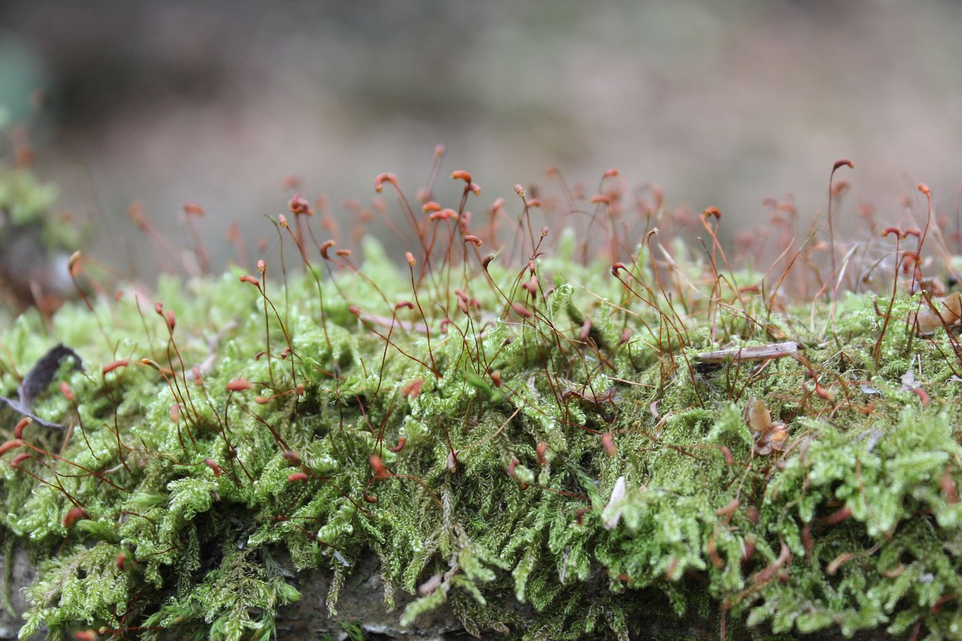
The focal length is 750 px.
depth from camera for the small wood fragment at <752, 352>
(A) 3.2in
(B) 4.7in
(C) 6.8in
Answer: (A) 3.2in
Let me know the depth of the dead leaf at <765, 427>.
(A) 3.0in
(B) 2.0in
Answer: (A) 3.0in
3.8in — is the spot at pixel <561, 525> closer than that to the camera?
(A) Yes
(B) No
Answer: (A) Yes
